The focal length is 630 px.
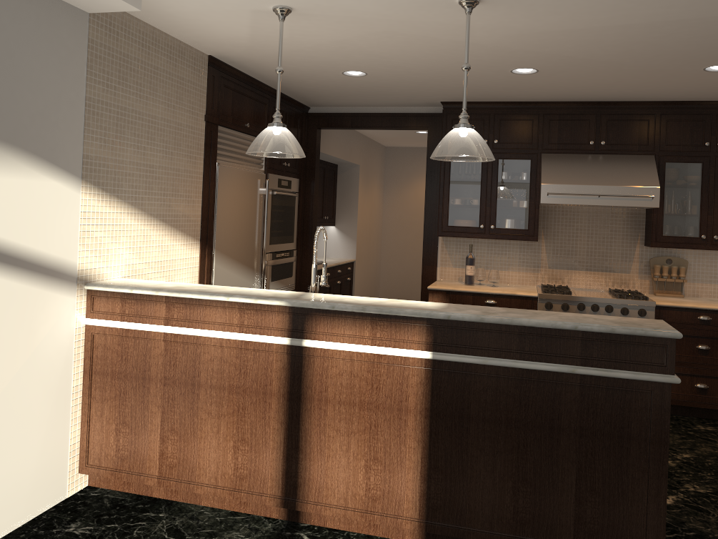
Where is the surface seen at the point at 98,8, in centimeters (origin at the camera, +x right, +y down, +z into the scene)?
(-131, -130, 305)

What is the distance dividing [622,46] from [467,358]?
2.21 meters

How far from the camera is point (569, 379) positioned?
2.75m

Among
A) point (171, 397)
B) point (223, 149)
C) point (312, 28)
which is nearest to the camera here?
point (171, 397)

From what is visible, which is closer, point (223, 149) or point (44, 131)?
point (44, 131)

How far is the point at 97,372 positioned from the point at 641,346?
2.65 metres

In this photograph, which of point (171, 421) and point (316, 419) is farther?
point (171, 421)

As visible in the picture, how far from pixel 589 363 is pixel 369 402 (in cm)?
99

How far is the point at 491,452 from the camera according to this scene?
2872 mm

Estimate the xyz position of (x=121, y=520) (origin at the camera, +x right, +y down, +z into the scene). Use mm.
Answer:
(-1139, 1196, 3160)

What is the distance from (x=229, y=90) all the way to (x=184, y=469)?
2762 mm

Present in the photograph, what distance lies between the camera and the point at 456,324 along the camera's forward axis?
2.86 meters

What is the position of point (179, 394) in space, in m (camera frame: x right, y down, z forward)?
(-0.90, 0.63, 3.25)

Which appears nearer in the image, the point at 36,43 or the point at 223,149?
the point at 36,43

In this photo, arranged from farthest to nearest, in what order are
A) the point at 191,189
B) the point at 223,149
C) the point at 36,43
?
the point at 223,149, the point at 191,189, the point at 36,43

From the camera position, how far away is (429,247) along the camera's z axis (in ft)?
20.3

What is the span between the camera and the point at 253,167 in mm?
5295

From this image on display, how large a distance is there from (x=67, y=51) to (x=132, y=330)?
143cm

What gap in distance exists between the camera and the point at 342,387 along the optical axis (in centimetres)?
303

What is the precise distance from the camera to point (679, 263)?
5.58 m

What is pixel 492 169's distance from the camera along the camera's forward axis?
5.69 meters

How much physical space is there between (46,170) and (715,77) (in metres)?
4.34

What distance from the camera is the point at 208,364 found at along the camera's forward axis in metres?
3.20
